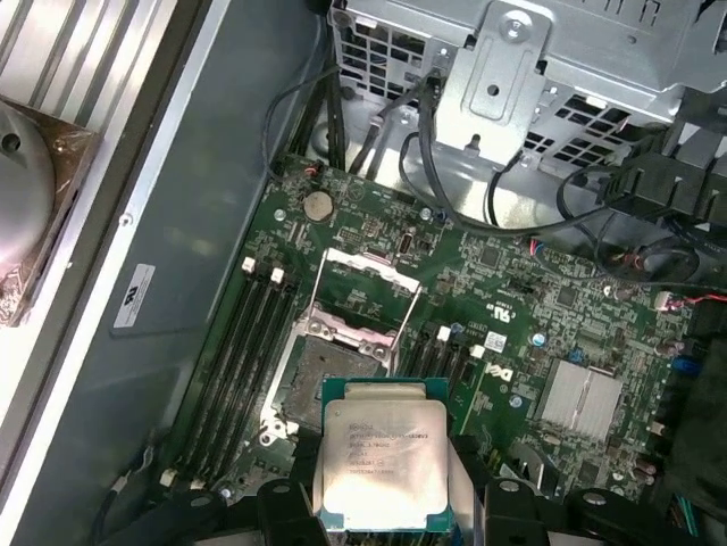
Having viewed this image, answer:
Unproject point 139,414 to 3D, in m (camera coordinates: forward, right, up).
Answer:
(0.258, -0.128, -0.079)

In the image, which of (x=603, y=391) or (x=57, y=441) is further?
(x=603, y=391)

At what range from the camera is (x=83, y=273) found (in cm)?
16.2

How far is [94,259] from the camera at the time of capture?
6.43 inches

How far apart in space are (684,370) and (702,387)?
1.02 inches

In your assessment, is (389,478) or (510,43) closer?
(389,478)

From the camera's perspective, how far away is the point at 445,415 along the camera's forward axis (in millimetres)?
159

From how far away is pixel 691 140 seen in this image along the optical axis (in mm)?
234

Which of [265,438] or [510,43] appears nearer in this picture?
[510,43]

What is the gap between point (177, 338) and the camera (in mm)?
266

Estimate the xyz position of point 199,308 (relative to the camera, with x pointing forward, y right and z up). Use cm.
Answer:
(28.3, -10.1, -1.9)

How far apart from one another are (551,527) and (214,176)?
0.690 feet

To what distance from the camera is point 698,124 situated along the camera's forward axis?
0.762 ft

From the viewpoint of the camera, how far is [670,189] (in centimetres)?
23.5

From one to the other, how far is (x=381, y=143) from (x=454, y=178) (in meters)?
0.06

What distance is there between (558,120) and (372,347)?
0.601 ft

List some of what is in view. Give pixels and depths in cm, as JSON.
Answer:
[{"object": "cpu cover", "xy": [366, 294], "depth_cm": 30.9}]

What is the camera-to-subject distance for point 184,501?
0.10m
